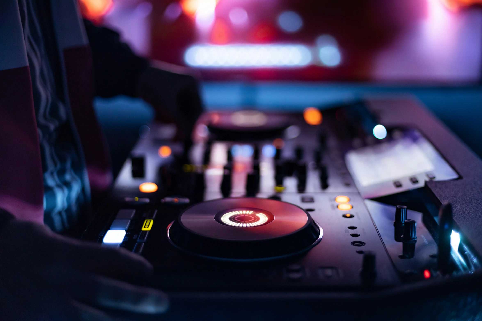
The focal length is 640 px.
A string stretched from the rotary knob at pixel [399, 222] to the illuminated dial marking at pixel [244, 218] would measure 0.147 m.
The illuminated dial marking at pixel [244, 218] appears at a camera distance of 0.608 m.
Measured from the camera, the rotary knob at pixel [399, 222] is 0.606 m away.
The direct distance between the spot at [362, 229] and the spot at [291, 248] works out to 0.094 m.
